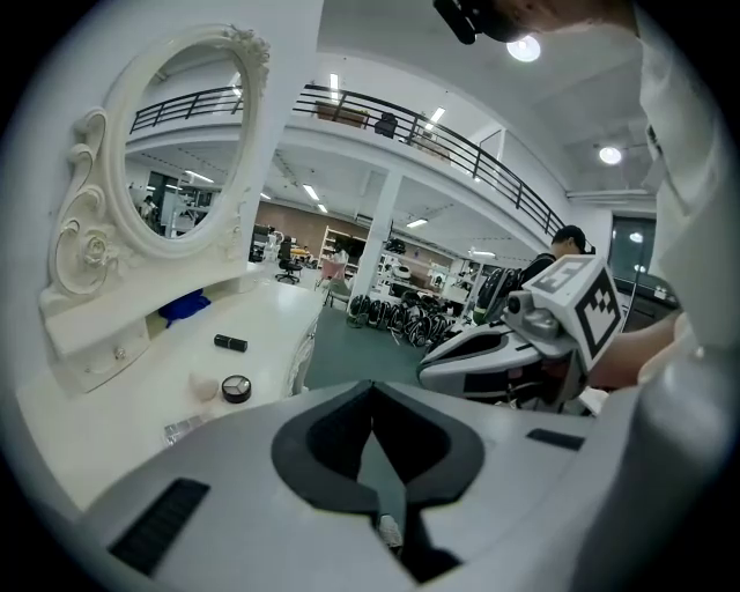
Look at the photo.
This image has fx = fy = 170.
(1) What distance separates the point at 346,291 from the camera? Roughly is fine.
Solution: It's roughly 304 centimeters from the lens.
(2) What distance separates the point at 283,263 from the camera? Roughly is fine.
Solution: It's roughly 420 centimeters from the lens.
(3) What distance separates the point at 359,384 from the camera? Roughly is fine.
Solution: It's roughly 10 centimeters from the lens.
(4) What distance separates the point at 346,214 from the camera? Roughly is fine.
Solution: It's roughly 503 centimeters from the lens.
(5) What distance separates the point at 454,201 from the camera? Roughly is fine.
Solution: It's roughly 288 centimeters from the lens.
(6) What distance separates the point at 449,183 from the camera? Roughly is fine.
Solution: It's roughly 247 centimeters from the lens.
